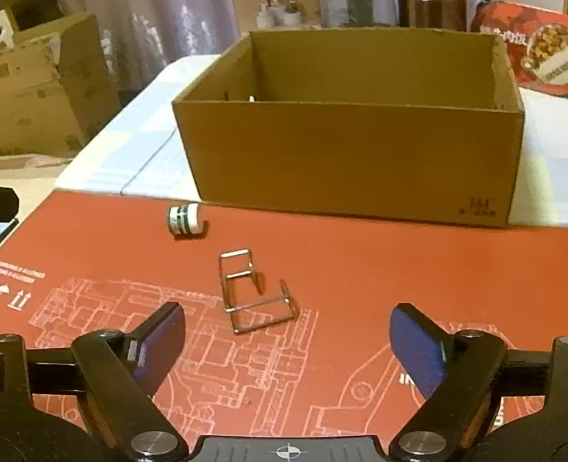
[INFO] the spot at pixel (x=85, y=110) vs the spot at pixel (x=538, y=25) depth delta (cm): 70
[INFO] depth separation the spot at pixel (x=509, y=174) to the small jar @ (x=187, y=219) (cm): 9
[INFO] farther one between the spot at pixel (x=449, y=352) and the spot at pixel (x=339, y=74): spot at pixel (x=339, y=74)
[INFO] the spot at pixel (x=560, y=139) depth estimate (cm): 51
